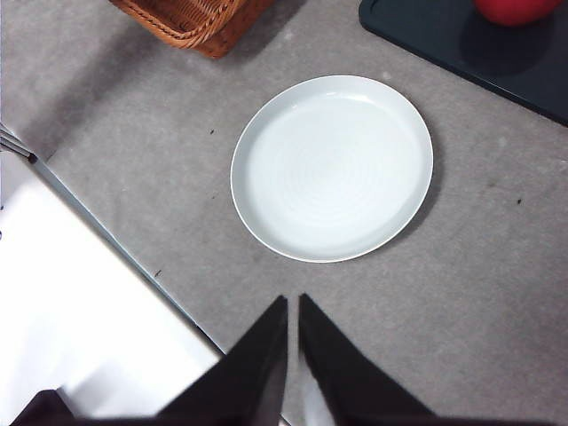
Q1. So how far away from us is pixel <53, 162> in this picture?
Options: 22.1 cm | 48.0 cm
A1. 48.0 cm

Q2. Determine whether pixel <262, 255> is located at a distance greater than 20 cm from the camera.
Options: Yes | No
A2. Yes

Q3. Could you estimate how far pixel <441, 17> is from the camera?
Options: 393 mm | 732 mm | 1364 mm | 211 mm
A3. 393 mm

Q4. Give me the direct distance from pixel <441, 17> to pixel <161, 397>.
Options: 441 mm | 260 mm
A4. 441 mm

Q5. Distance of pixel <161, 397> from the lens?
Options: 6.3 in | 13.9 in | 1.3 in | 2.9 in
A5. 13.9 in

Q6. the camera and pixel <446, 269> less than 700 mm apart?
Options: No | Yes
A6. Yes

